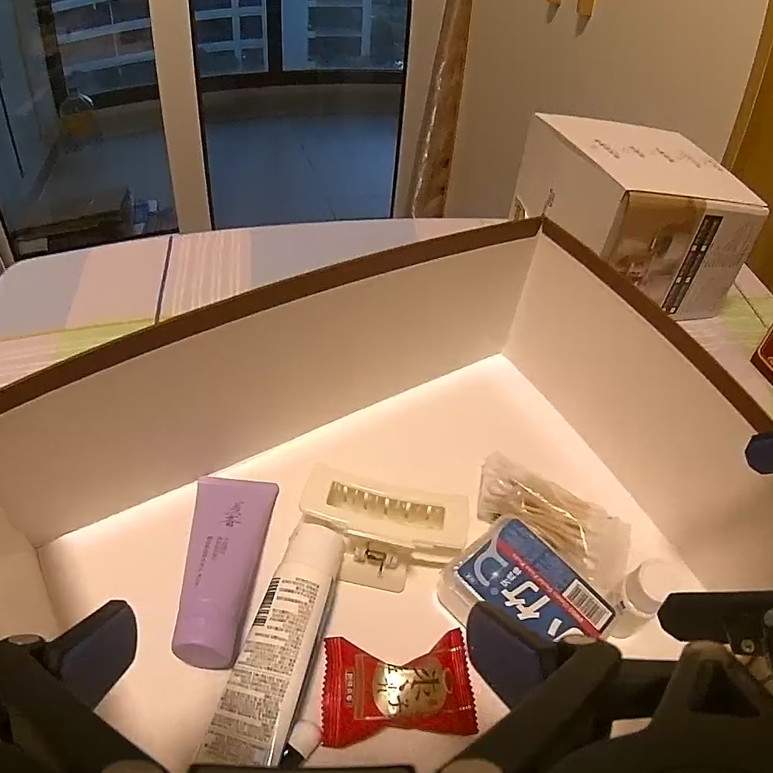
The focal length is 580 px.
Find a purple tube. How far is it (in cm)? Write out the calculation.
Location: (223, 571)
Opposite edges: (184, 567), (256, 579)
Size in the image = sqrt((256 - 184)^2 + (579 - 567)^2) = 73 px
Actual size: about 3.6 cm
Distance = focal length * actual size / size in the image = 580 * 3.6 / 73 = 28.6 cm
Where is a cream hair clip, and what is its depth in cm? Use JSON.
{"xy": [386, 519], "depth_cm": 29.1}
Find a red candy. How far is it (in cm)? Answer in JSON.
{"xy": [398, 692], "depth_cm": 24.0}
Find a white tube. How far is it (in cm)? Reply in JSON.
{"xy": [274, 641], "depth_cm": 25.6}
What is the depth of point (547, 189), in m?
0.394
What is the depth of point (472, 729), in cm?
24.2
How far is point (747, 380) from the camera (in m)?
0.397
